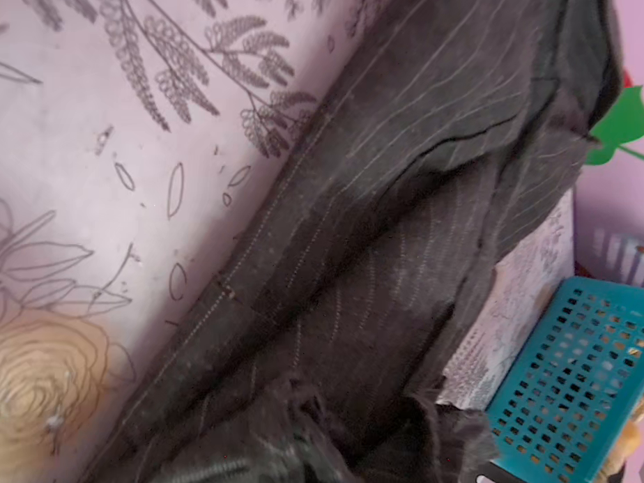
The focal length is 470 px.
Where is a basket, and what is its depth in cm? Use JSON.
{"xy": [589, 358], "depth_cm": 44.7}
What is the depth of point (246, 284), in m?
0.136
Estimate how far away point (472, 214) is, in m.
0.181
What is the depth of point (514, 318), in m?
0.422
